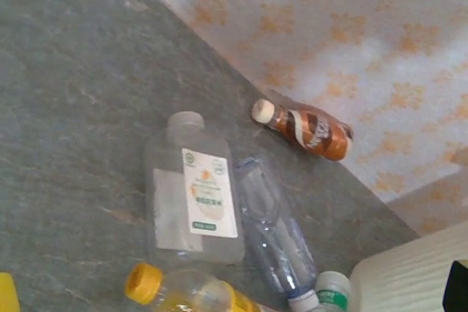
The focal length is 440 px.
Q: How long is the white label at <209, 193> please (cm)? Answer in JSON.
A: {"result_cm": 8.4}
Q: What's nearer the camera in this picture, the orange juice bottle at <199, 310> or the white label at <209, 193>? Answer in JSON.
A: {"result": "orange juice bottle"}
